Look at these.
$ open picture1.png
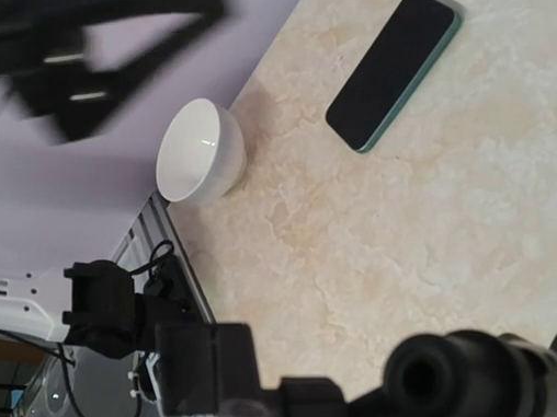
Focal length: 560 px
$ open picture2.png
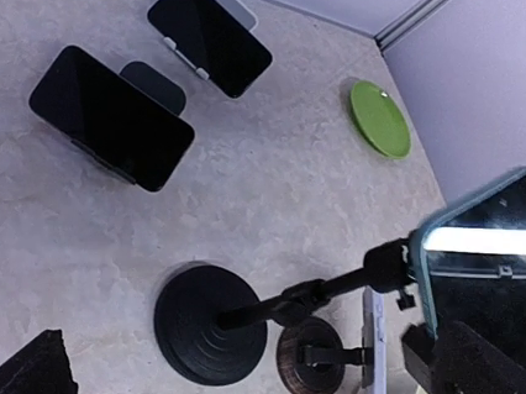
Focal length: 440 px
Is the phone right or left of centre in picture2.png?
left
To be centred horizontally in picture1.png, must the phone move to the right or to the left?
left
